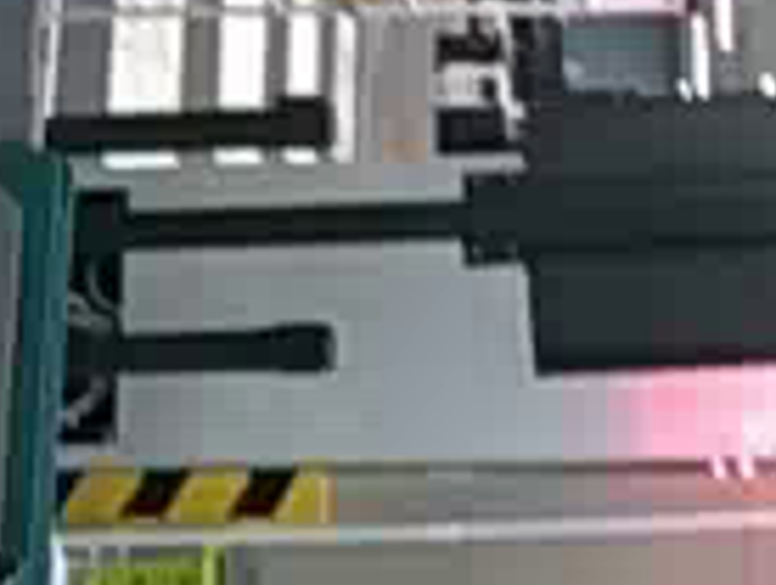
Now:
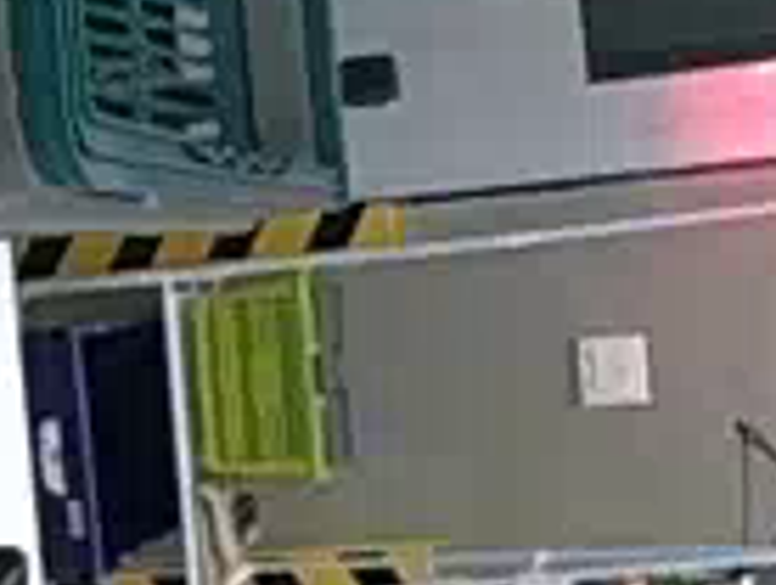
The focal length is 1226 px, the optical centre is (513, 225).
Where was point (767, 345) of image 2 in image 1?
out of view
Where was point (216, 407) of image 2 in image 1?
out of view
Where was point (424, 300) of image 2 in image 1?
out of view
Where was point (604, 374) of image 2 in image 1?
out of view
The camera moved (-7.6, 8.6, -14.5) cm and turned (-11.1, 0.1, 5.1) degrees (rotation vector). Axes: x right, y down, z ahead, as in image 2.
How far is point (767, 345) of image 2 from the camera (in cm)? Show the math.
In image 1: out of view, so can't triangulate
Depth by eye ≈ 223.5 cm
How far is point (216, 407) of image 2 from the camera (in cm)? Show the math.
In image 1: out of view, so can't triangulate
Depth by eye ≈ 201.2 cm
